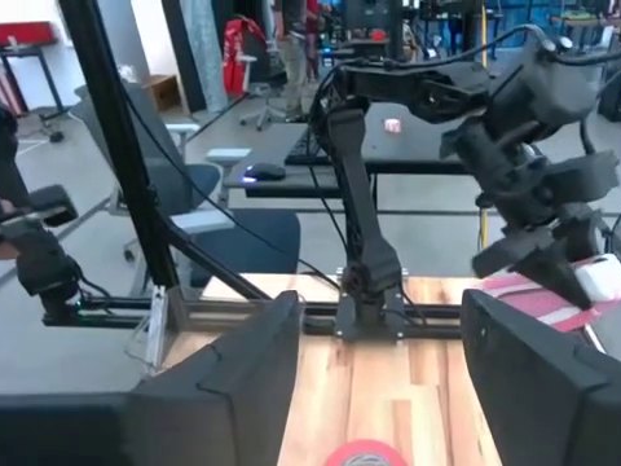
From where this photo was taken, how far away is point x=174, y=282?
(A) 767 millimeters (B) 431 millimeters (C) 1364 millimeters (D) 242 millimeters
(A) 767 millimeters
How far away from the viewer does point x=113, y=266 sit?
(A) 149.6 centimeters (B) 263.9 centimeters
(B) 263.9 centimeters
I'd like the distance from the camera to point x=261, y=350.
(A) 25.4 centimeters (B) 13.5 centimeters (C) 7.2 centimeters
(C) 7.2 centimeters
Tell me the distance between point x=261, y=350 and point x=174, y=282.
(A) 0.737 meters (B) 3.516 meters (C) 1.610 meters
(A) 0.737 meters
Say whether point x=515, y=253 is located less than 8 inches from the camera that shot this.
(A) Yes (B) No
(B) No
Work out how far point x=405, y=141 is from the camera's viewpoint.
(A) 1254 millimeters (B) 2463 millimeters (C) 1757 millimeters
(A) 1254 millimeters
